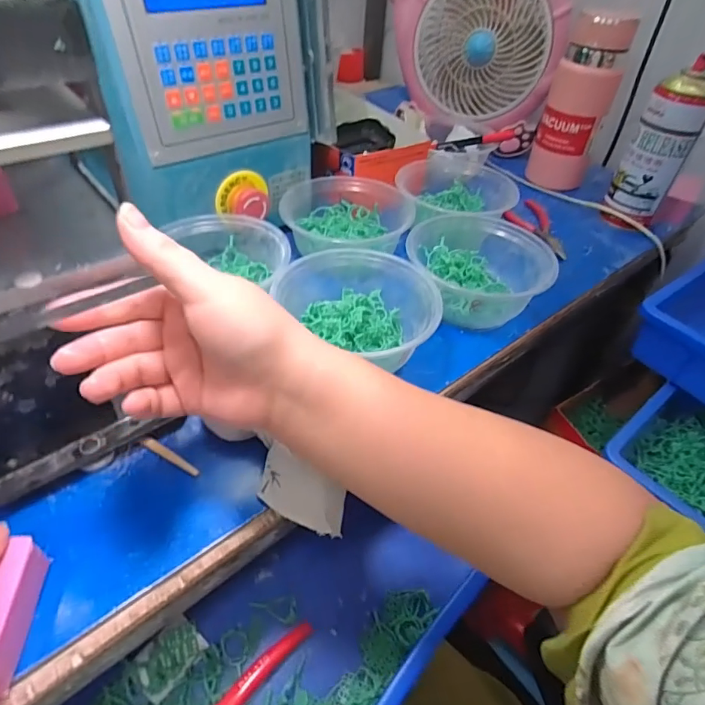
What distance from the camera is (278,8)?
1.355 ft

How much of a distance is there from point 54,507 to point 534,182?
0.693 m

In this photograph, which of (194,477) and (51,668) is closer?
(51,668)

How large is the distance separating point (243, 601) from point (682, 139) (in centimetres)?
64.1

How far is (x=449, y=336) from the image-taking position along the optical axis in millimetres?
445

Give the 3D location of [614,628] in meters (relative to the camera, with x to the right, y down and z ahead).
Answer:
(0.120, 0.127, 0.218)

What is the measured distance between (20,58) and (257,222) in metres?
0.271

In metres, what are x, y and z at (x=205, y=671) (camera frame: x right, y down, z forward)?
(-0.111, 0.242, 0.361)

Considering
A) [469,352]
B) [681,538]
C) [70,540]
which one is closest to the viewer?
[681,538]

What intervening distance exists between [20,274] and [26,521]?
0.164m

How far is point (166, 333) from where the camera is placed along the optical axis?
25.5 cm

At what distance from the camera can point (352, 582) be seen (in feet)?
1.382

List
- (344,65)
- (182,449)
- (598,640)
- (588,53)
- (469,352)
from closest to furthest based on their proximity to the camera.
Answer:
1. (598,640)
2. (182,449)
3. (469,352)
4. (588,53)
5. (344,65)

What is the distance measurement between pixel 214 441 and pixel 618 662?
0.889 feet

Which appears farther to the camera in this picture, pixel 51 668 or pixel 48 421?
pixel 48 421

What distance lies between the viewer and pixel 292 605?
39.8cm

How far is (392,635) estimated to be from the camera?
0.393 m

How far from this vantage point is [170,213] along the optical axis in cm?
44.3

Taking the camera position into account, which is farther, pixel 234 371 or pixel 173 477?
pixel 173 477

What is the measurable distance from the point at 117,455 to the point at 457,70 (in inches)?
26.22

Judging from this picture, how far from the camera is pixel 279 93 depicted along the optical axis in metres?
0.449

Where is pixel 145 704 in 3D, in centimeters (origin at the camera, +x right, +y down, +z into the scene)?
(-15.1, 25.7, 34.7)

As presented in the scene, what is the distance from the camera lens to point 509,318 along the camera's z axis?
1.514 ft
